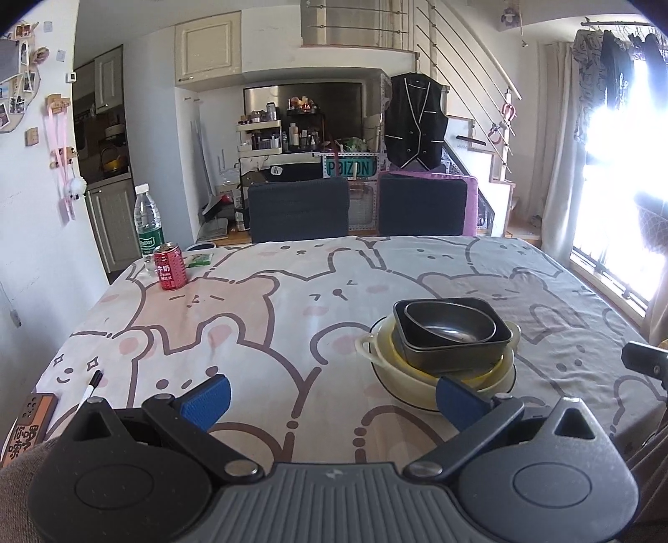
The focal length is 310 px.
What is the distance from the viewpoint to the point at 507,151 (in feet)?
6.83

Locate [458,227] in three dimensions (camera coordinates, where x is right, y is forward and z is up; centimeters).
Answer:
(56.2, 128.3, 34.5)

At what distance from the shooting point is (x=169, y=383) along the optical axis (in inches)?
15.73

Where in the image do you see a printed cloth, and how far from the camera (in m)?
[292,318], 0.534 m

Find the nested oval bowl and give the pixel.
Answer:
(453, 324)

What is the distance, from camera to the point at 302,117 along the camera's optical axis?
201.5 centimetres

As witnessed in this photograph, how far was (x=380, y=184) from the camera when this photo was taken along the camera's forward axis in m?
1.21

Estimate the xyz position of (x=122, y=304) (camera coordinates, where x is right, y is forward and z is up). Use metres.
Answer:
(-0.467, 0.580, 0.000)

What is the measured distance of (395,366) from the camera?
1.128 ft

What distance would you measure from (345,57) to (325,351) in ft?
6.80

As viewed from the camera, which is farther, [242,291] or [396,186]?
[396,186]

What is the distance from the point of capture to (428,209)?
124.7cm

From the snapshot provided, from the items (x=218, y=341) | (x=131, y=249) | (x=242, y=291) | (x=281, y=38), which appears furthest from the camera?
(x=131, y=249)

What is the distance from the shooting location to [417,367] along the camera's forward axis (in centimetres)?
33.2

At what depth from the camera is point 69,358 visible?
42.2cm

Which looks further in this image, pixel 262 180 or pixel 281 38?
pixel 262 180

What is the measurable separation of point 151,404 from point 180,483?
42 mm

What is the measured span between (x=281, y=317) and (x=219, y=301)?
0.465 feet

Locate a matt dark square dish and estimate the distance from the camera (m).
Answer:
(455, 355), 0.318 m

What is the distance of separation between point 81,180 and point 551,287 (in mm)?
1627
